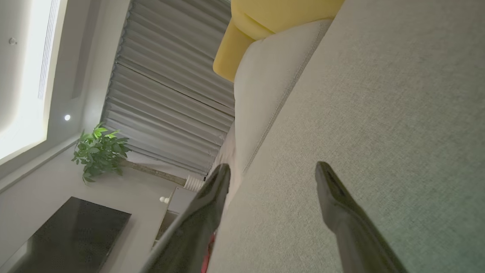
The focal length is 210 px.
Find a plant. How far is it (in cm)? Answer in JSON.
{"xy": [99, 150], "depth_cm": 293.2}
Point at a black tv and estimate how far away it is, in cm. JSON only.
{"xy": [61, 238], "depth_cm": 207.6}
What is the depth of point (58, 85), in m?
2.74
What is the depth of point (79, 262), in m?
2.00
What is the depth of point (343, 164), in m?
0.20
